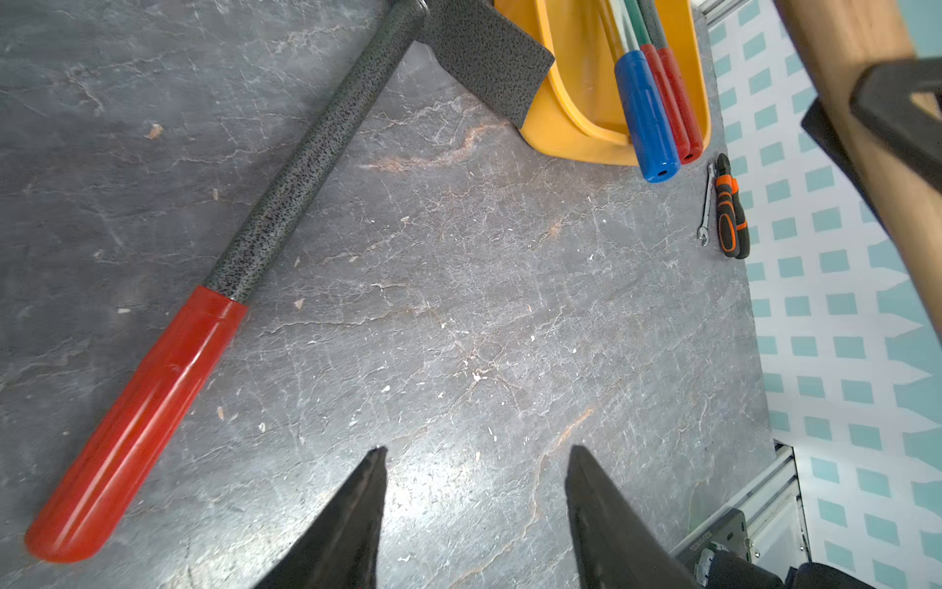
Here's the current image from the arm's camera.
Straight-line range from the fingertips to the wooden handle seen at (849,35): 0.207 m.
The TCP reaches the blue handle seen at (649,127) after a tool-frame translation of 0.138 m right, 0.076 m up and 0.223 m forward.
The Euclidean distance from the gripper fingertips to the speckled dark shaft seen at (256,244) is 0.157 m.
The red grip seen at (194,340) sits 0.150 m from the gripper's fingertips.
